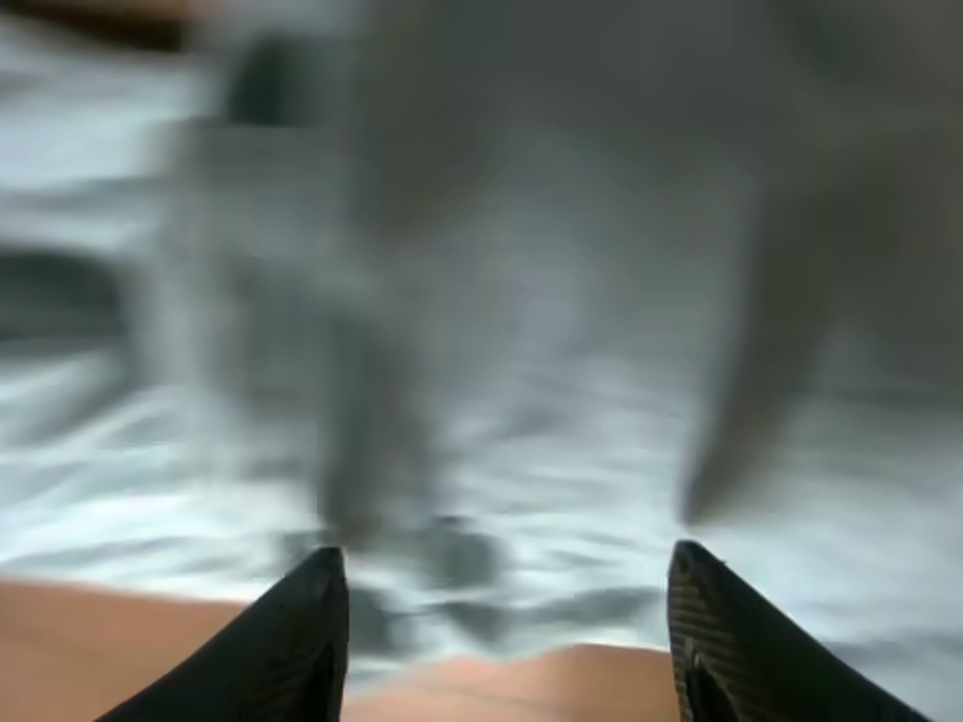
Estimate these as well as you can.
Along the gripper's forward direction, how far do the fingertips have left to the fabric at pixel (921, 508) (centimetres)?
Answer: Roughly 4.0 centimetres ahead of the tips.
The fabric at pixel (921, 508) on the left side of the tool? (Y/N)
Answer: N
